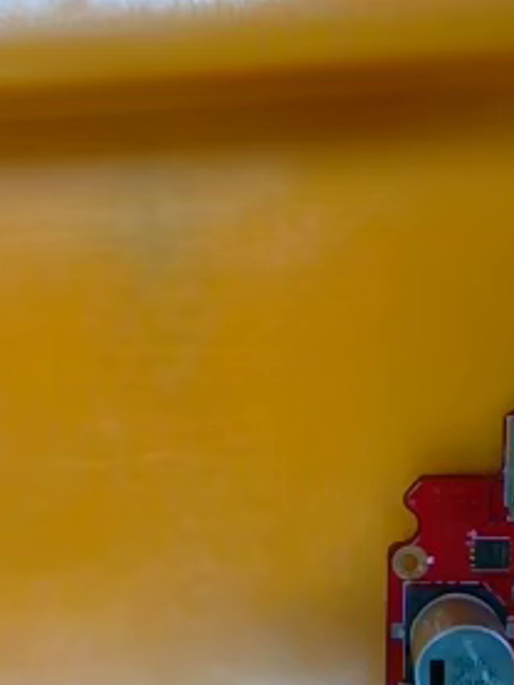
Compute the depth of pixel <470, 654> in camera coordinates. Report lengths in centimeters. 14.5cm.
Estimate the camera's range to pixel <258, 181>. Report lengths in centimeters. 15.3cm.
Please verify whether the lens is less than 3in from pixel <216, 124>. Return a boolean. False
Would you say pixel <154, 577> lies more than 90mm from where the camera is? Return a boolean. True
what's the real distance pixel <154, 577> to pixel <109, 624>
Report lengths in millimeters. 13mm.
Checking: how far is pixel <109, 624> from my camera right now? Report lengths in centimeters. 17.6cm.
